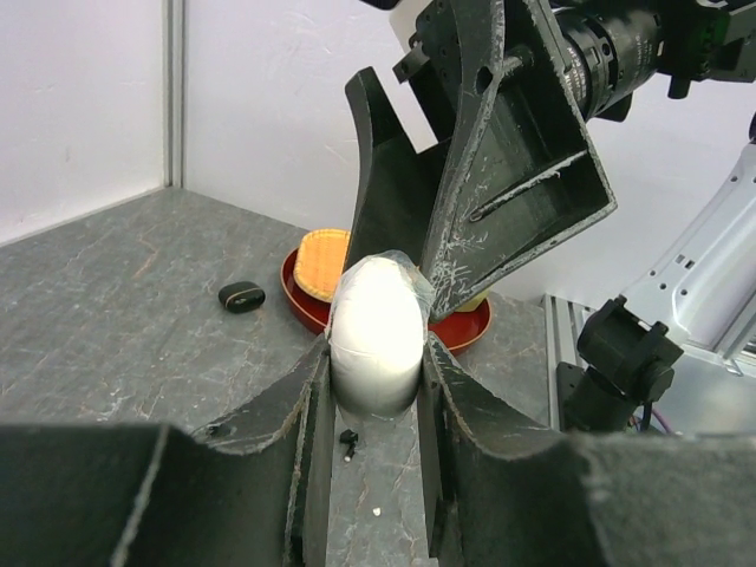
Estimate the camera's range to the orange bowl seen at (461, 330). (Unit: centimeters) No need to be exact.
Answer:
64 cm from the camera.
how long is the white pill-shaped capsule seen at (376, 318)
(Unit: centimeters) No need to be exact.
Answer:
5 cm, roughly.
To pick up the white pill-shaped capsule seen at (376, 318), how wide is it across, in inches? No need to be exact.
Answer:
Looks like 1 in.
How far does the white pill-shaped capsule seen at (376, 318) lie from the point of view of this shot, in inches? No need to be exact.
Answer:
Around 5 in.
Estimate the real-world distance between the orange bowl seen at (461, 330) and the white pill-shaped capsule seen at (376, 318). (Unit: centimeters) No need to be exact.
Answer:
Somewhere around 53 cm.
